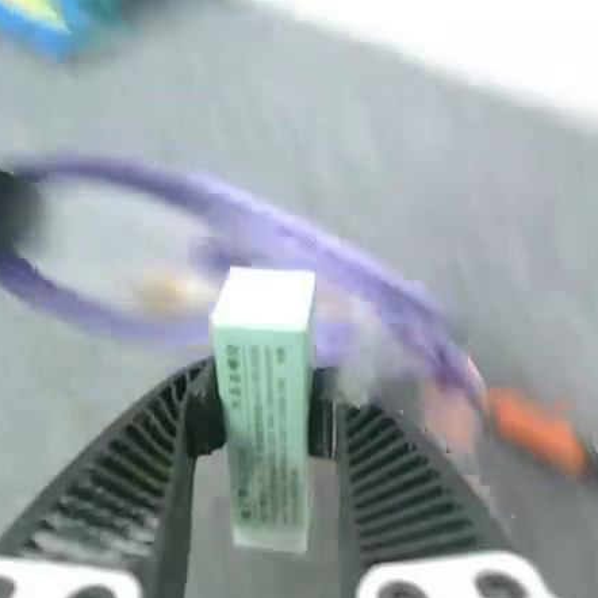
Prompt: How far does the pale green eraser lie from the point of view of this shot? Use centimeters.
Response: 11.7

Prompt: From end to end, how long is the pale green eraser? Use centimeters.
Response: 6.5

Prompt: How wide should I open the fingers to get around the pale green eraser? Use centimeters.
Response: 1.7

